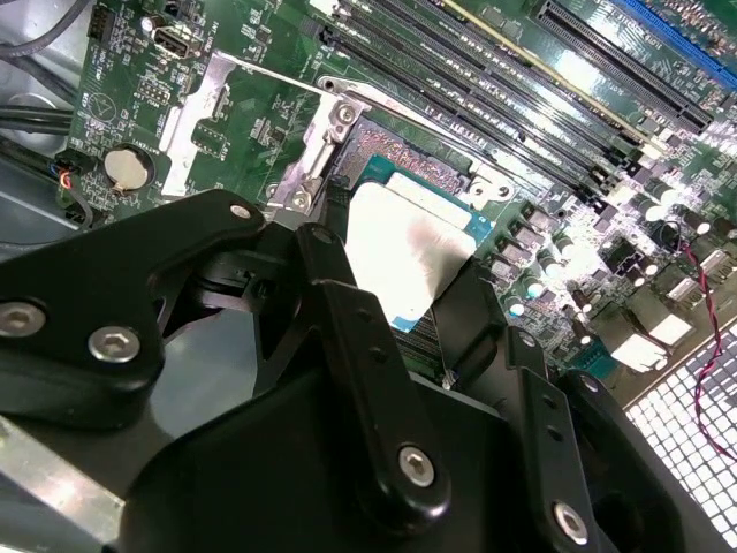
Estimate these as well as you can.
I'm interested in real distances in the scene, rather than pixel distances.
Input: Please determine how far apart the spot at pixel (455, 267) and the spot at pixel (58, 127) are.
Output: 20.3 cm.
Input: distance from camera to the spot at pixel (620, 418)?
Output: 10.1 cm.
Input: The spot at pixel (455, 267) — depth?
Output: 15.1 cm.
